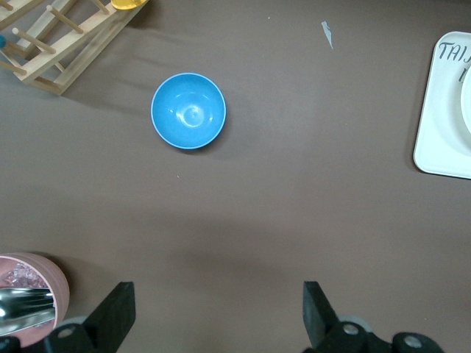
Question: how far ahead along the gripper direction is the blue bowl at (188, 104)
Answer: 39.2 centimeters

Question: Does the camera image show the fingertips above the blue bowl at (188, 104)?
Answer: no

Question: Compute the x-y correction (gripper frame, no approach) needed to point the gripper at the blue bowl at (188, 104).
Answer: 8.4 centimeters left; 17.1 centimeters up

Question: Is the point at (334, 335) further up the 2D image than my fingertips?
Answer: no

